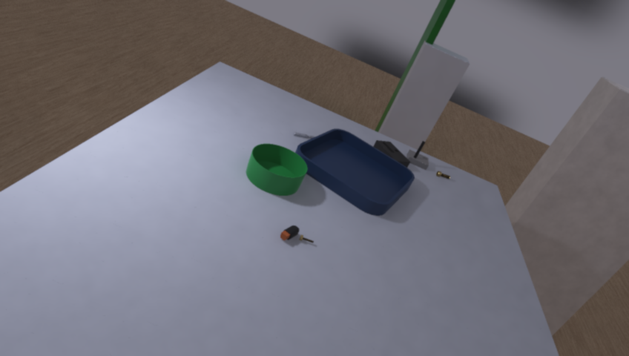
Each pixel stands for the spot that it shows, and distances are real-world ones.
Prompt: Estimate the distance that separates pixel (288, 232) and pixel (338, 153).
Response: ~47.9 cm.

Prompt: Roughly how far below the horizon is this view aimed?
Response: ~29 degrees.

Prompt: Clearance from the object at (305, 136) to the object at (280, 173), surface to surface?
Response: ~19.9 cm.

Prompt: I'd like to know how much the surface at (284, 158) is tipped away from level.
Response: ~88 degrees.

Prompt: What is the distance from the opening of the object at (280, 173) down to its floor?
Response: ~5.1 cm.

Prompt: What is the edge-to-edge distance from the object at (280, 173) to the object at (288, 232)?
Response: ~11.8 cm.

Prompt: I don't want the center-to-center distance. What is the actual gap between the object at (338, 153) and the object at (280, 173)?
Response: ~3.9 cm.

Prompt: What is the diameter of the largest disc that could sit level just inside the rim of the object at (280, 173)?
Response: ~13.6 cm.

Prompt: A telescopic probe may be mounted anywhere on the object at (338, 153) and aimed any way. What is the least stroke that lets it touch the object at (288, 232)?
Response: ~22.9 cm.

